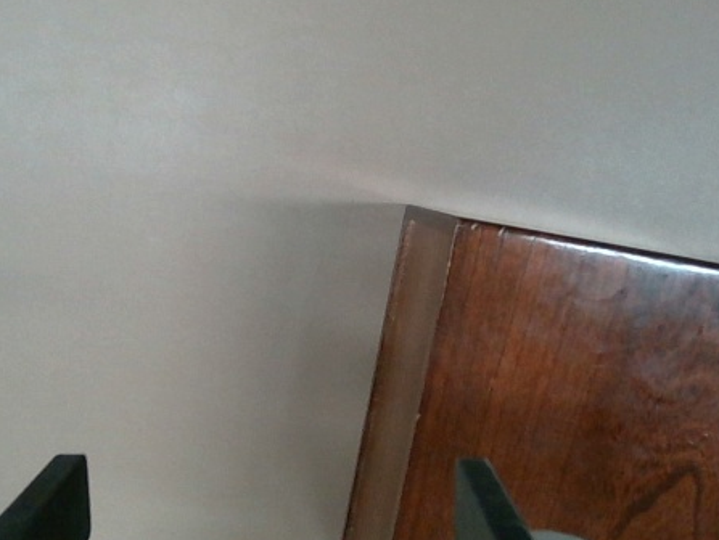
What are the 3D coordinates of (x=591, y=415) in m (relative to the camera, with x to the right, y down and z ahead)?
(0.130, 0.082, 0.363)

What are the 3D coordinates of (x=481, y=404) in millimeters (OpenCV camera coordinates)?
(68, 75, 358)

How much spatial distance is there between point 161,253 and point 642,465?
1.322ft

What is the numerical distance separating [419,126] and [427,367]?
262 mm

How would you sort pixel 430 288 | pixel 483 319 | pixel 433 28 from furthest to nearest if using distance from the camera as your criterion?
1. pixel 433 28
2. pixel 430 288
3. pixel 483 319

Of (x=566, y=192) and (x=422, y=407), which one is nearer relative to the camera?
(x=422, y=407)

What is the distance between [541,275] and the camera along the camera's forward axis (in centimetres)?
35.1

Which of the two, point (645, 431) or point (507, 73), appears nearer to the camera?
point (645, 431)

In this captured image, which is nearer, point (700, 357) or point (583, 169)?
point (700, 357)

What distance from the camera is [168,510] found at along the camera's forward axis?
58.0cm

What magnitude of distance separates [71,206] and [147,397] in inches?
7.38

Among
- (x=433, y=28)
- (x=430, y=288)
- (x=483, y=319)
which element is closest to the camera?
(x=483, y=319)

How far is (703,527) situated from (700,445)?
0.049 m

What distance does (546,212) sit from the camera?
22.09 inches

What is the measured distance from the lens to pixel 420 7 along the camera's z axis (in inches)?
20.92

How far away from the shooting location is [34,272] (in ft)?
1.782

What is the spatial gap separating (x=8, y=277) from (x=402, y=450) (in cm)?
39.5

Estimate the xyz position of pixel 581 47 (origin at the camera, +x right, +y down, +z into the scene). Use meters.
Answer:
(0.189, -0.191, 0.543)

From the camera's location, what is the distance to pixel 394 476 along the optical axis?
0.388 m

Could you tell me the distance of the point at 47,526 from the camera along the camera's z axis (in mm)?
123

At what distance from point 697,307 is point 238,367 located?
36.8 centimetres

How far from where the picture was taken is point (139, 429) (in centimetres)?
56.8

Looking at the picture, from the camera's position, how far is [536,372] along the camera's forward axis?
358 mm
